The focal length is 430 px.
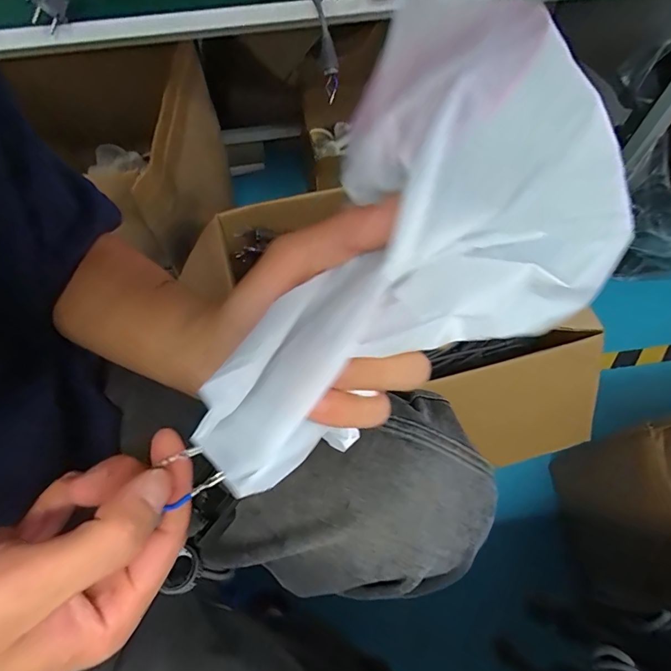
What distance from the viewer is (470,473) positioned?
256mm

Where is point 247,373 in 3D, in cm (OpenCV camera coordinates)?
(-3.3, 1.4, 16.0)

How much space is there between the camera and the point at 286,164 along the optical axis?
1.32 metres

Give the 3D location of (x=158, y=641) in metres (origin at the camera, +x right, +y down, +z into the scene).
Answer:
(-0.157, 0.273, 0.369)

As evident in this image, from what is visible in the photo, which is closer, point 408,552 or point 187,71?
point 408,552

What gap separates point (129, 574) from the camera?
16.7cm

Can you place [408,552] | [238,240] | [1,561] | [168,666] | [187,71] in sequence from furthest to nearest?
[187,71]
[238,240]
[168,666]
[408,552]
[1,561]

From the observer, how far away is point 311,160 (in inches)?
49.15

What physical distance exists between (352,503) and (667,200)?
1.15m

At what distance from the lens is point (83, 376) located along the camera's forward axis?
347mm

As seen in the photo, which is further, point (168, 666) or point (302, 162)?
point (302, 162)

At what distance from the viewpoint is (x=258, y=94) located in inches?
48.02

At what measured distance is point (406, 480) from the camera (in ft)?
0.80

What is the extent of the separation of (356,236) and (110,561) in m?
0.14

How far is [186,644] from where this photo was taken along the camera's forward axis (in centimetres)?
37.5

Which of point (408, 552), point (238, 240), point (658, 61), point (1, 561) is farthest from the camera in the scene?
point (658, 61)

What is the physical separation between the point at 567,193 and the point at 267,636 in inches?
19.02

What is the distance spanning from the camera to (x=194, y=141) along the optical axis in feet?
2.92

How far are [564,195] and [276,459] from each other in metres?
0.14

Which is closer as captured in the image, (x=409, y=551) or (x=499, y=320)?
(x=499, y=320)

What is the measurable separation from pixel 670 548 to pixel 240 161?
4.681 ft

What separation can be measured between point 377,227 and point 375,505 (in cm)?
16.0

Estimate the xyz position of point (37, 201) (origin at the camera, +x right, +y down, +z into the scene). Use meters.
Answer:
(-0.189, -0.085, 0.272)
